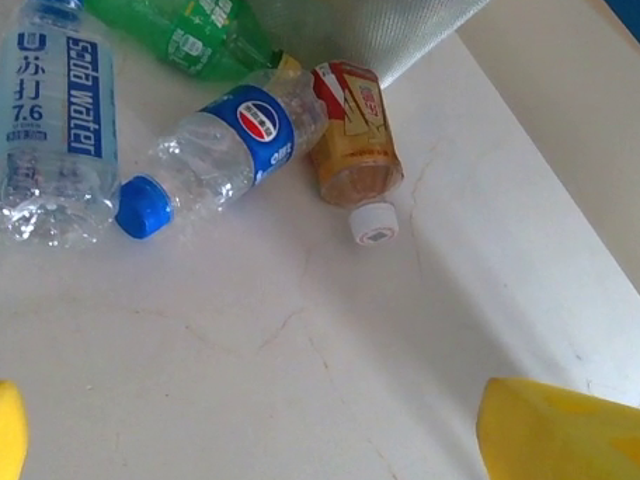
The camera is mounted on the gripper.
Query: After rotating the image 180 degrees, would the green bottle at pixel (178, 0) be shown higher than the red-orange labelled bottle at pixel (354, 135)? Answer in JSON.
Result: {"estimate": "no"}
Query: In a horizontally flipped copy of this photo, is the green bottle at pixel (178, 0) to the right or left of the red-orange labelled bottle at pixel (354, 135)? Answer in JSON.
Result: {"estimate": "right"}
Query: If you read the photo like a line of Hebrew text, does the green bottle at pixel (178, 0) come after or before the middle? Answer in JSON.
Result: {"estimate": "after"}
